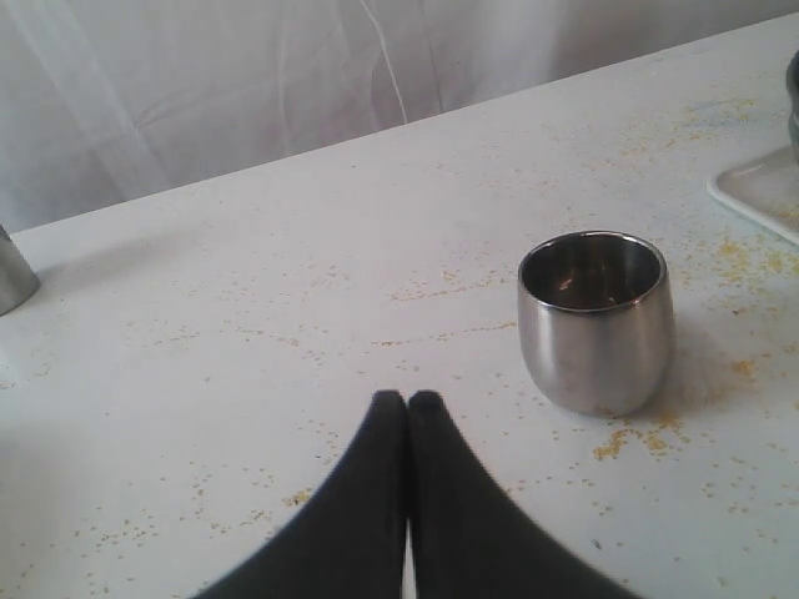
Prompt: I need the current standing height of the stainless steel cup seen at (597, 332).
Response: ~7.4 cm

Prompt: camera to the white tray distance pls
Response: ~44.1 cm

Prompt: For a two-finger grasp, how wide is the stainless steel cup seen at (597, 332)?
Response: ~7.0 cm

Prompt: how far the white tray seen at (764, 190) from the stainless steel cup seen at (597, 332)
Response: ~25.3 cm

